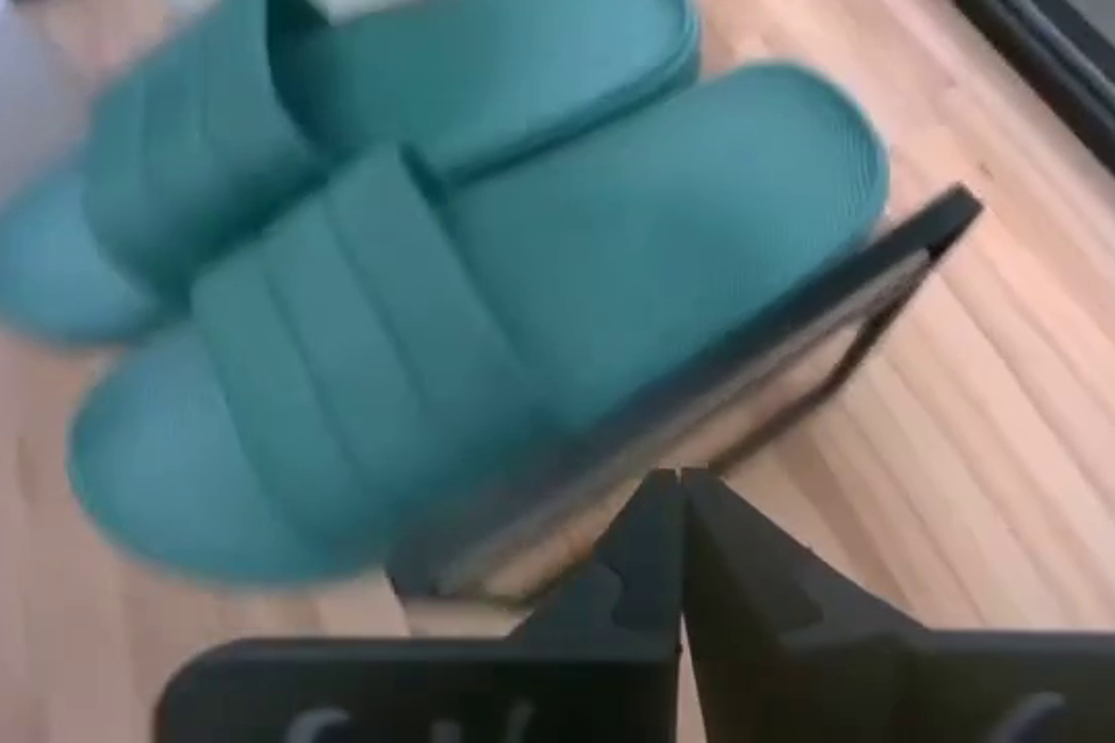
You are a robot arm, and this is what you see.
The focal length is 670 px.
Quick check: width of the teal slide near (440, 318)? It's about 9.3 cm across.
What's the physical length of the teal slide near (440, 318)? Roughly 25.1 cm.
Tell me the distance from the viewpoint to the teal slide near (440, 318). Looks like 16.3 cm.
